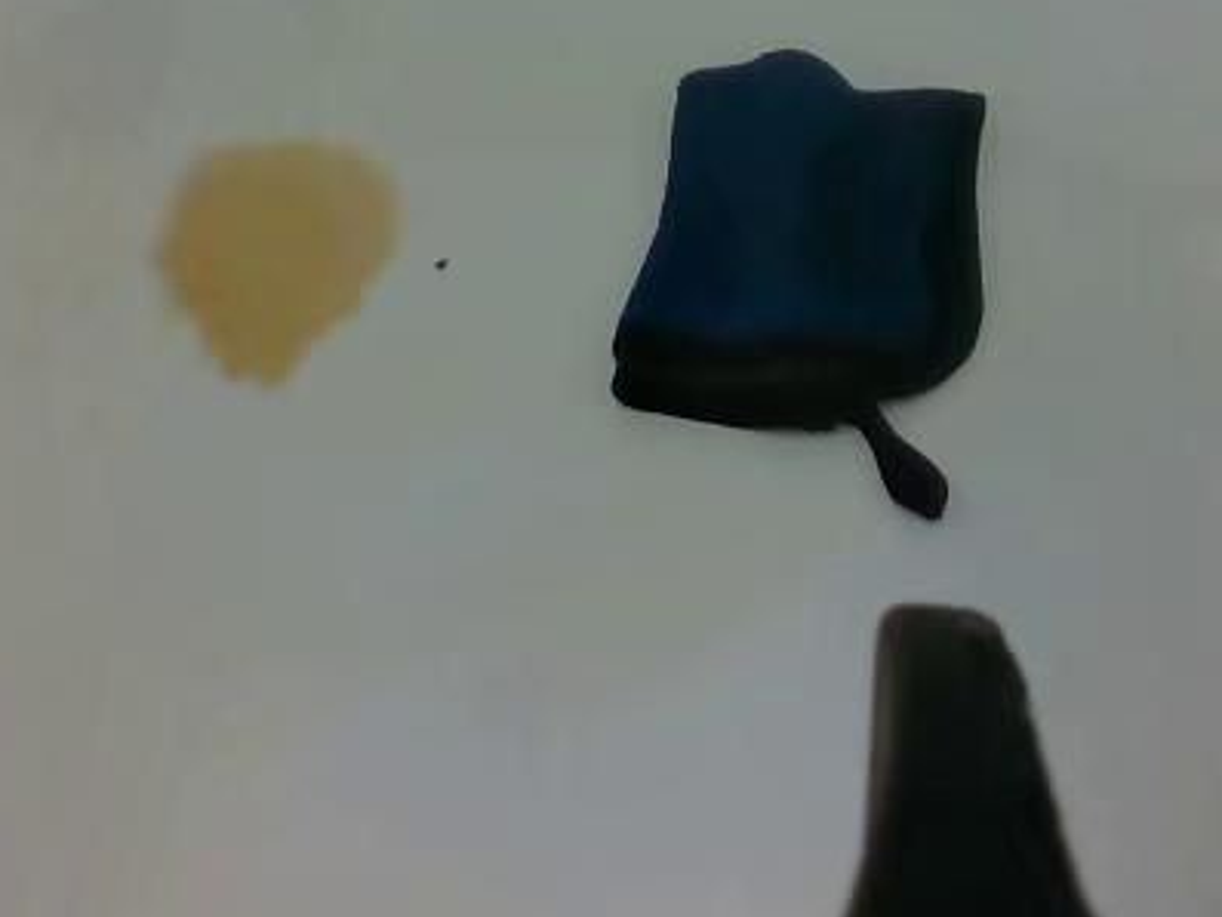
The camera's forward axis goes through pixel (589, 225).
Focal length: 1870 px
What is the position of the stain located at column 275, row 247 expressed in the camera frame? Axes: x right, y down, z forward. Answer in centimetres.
(-10.4, 0.7, 61.9)

